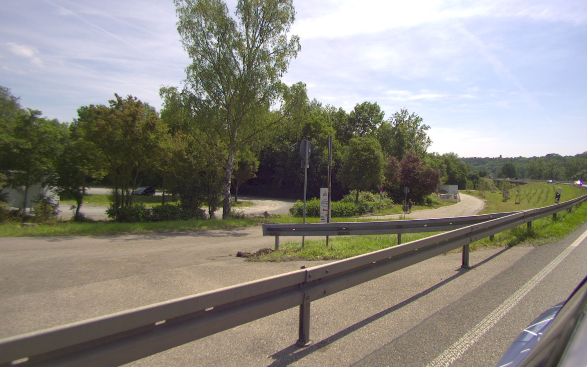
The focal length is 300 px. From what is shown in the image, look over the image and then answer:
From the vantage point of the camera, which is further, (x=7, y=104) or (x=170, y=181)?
(x=7, y=104)

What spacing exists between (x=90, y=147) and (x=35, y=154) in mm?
3265

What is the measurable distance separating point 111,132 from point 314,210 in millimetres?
18058

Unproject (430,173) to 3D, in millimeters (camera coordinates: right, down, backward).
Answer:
(23875, -1004, -51329)

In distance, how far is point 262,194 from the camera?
174 feet

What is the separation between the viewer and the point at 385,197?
43.4m

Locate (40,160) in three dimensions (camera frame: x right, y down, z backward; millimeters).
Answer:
(-17514, -1352, -21332)

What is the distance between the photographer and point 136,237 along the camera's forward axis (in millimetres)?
11149

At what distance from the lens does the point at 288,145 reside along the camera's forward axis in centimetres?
4897

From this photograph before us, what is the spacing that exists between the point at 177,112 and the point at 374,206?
28.1 metres

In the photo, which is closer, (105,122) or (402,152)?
(105,122)

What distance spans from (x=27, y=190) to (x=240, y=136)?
654 inches

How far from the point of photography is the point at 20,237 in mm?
10260

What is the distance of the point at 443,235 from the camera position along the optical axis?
37.6ft

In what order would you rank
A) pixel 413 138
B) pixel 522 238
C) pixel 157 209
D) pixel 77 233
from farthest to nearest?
pixel 413 138 → pixel 157 209 → pixel 77 233 → pixel 522 238

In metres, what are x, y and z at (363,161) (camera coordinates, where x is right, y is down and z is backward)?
(8.69, -2.16, -35.85)

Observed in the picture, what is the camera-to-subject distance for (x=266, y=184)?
173 ft

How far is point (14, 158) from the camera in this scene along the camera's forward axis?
20412 millimetres

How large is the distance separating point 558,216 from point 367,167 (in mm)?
24548

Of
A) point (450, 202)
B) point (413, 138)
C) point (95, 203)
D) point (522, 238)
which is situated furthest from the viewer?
point (413, 138)

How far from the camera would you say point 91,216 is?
87.0ft

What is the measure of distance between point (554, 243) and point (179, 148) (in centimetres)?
2244

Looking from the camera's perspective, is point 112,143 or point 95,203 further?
point 95,203
